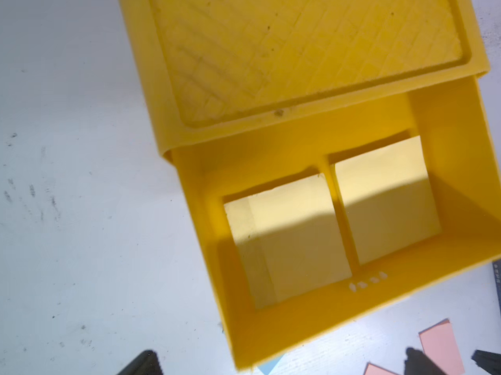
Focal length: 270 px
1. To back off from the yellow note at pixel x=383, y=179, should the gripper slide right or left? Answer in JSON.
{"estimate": "left"}
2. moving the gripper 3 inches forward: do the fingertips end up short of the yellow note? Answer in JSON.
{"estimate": true}
